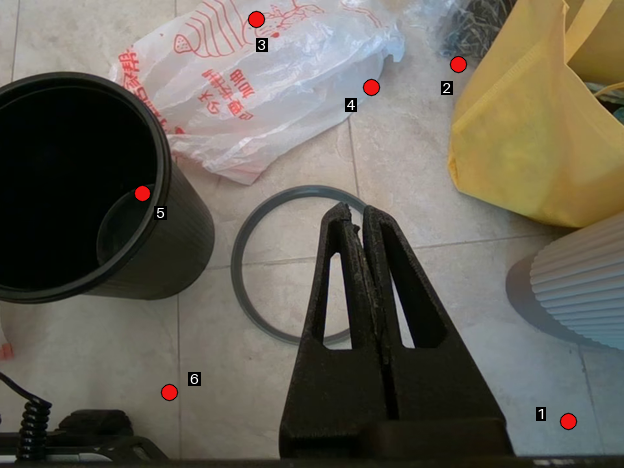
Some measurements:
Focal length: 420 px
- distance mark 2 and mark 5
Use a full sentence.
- The Euclidean distance from mark 2 to mark 5 measures 59.0 cm.
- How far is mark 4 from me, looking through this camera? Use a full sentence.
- From the lens, mark 4 is about 73.0 cm away.
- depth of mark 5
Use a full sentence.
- Mark 5 lies at roughly 70.4 cm from the camera.
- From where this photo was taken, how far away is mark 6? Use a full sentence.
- The distance between the lens and mark 6 is 63.7 cm.
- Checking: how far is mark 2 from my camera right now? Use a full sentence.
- The range from the camera to mark 2 is 73.8 cm.
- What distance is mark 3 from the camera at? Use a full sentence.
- In this image, the depth of mark 3 is roughly 70.1 cm.
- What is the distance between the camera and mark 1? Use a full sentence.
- Mark 1 lies at roughly 59.2 cm from the camera.
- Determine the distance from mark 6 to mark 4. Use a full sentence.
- Mark 6 and mark 4 are 59.6 cm apart.
